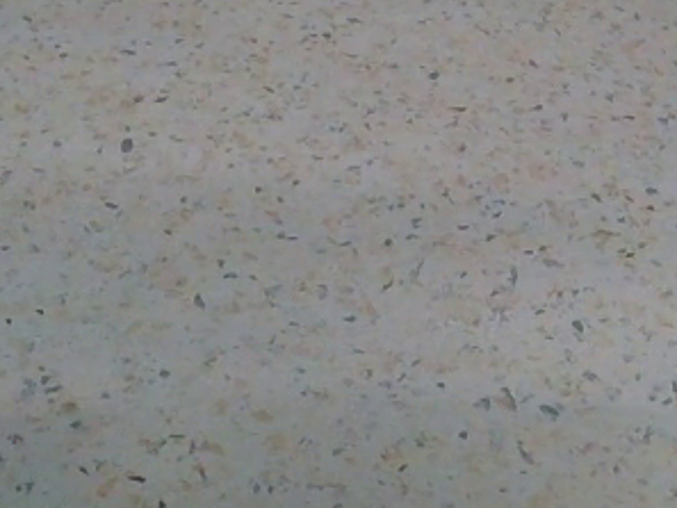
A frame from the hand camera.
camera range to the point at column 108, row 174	0.232 m.
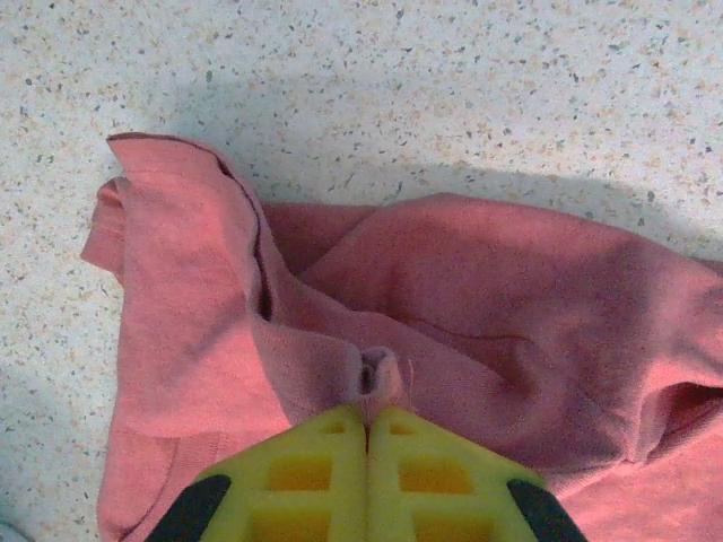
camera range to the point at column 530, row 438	0.178 m.
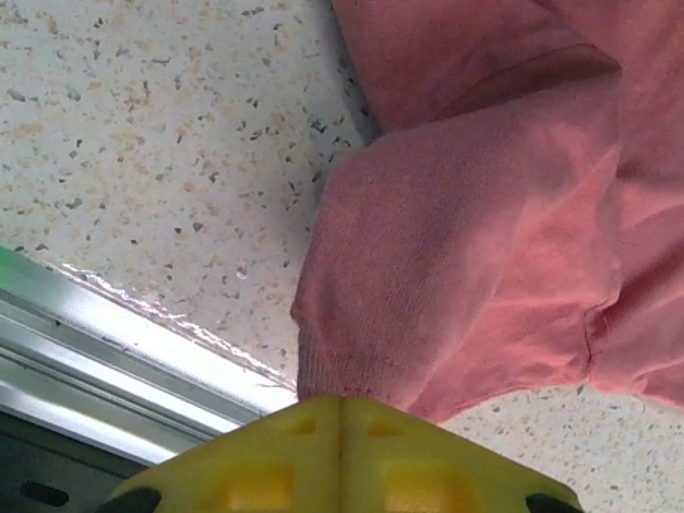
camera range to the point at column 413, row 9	0.181 m.
